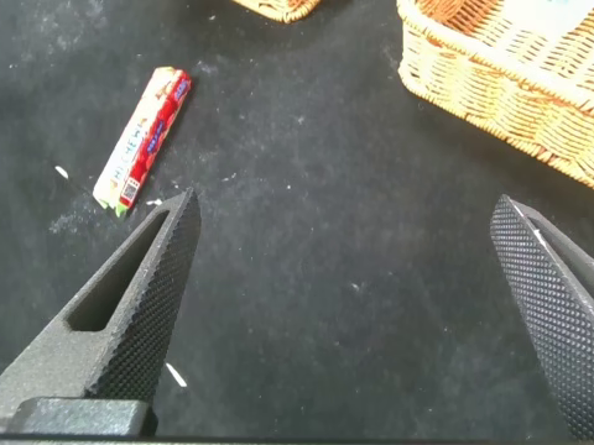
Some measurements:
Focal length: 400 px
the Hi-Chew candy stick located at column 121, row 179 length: 13.0 centimeters
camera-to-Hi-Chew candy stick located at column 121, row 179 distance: 31.7 centimeters
